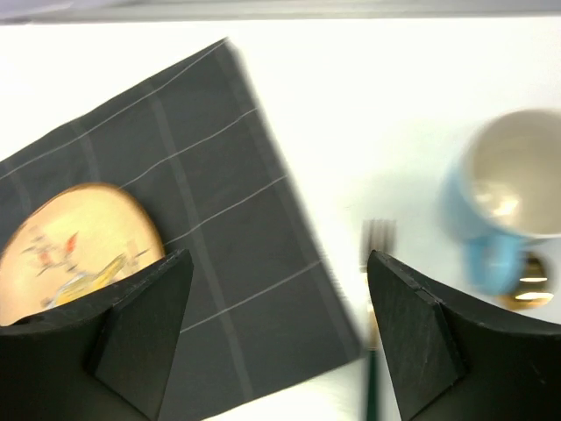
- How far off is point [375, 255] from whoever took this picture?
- ~13.6 centimeters.
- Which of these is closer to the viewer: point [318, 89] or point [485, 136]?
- Point [485, 136].
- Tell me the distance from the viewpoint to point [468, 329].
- ~6.7 centimeters.
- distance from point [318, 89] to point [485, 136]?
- ~19.0 centimeters.
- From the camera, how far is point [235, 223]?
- ~34.3 centimeters.
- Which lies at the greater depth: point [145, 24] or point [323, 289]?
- Point [145, 24].
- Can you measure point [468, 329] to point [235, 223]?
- ~28.7 centimeters.
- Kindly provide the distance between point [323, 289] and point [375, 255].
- ~18.0 centimeters.
